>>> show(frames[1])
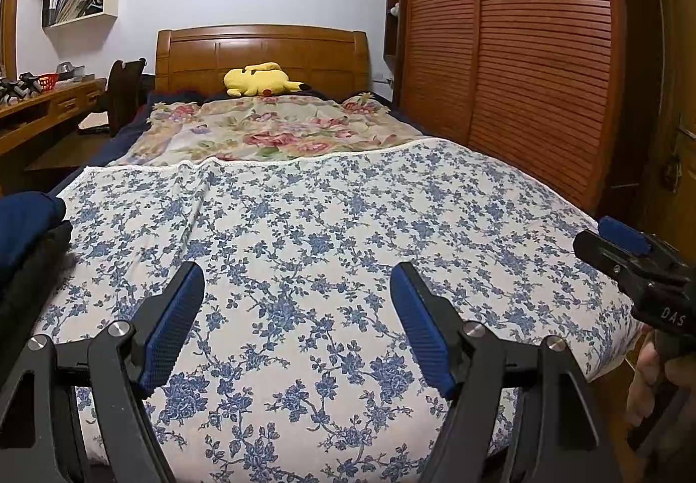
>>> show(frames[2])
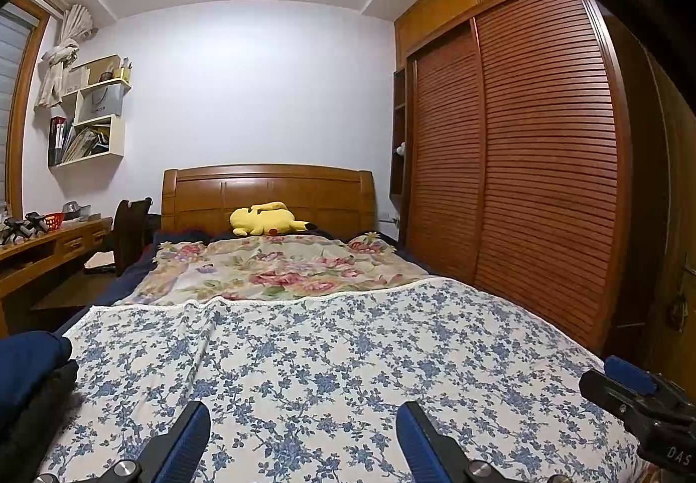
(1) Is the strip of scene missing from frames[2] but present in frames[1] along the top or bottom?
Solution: bottom
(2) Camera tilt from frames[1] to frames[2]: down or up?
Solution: up
